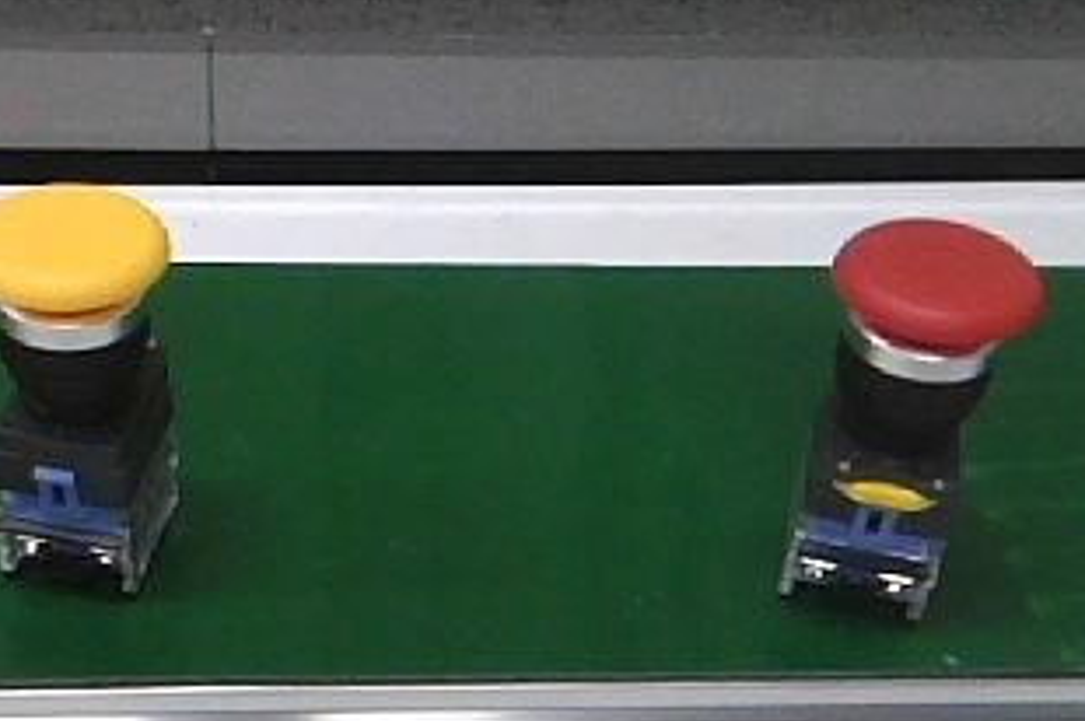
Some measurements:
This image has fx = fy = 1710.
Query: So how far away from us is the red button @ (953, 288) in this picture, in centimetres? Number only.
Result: 31.9
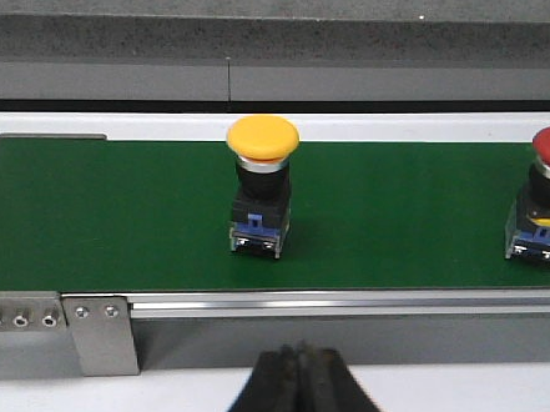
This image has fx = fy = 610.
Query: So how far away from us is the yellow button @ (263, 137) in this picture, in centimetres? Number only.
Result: 31.5
